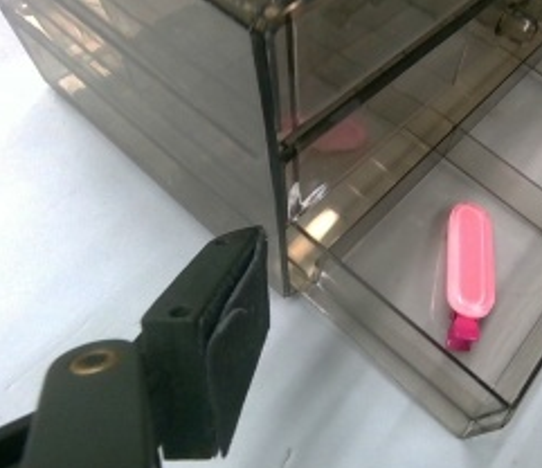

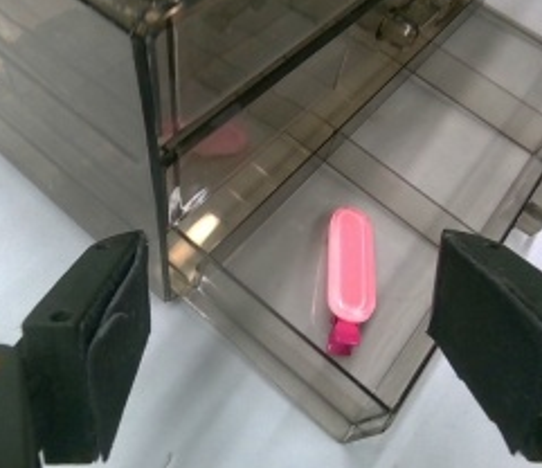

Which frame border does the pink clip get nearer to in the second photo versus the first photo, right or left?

left

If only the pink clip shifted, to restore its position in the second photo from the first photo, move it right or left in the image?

left

